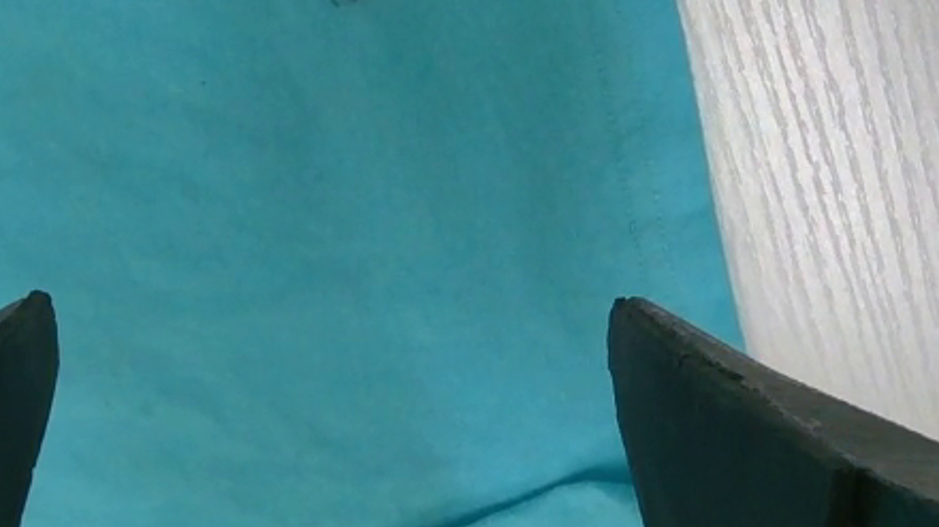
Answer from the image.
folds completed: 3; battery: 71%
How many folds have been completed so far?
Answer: 3 folds have been completed.
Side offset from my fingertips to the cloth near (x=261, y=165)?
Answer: I need to move sideways to line up with the cloth near (x=261, y=165), and the move is 0.7 in left.
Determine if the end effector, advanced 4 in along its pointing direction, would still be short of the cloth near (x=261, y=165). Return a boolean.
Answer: false
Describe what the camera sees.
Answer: A teal cloth covers most of the view, with a fold near the bottom. To its right is a pale surface with a wood-grain look. Two dark gripper fingers reach in from the lower left and lower right.
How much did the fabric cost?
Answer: Can't tell from the photo.
